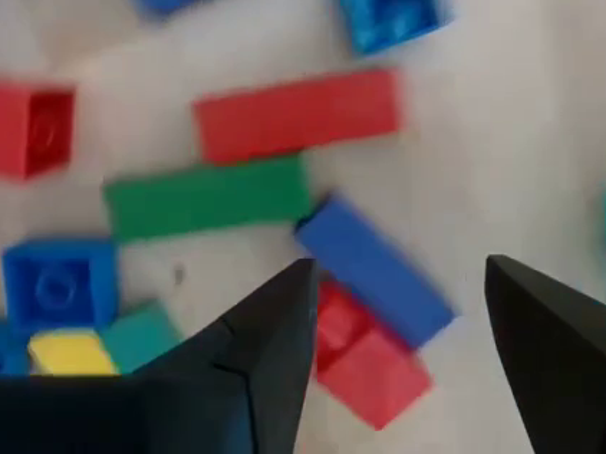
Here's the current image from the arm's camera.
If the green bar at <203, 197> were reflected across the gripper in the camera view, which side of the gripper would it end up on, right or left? Right.
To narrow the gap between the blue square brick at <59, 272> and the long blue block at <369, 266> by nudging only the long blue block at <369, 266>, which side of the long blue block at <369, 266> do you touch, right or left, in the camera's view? Right.
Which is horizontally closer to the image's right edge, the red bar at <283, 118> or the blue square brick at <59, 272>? The red bar.
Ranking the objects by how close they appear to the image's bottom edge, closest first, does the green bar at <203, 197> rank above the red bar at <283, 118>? Yes.
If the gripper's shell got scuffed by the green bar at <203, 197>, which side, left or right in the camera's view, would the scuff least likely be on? Right.
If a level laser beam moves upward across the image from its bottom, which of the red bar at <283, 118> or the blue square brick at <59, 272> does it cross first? The blue square brick.
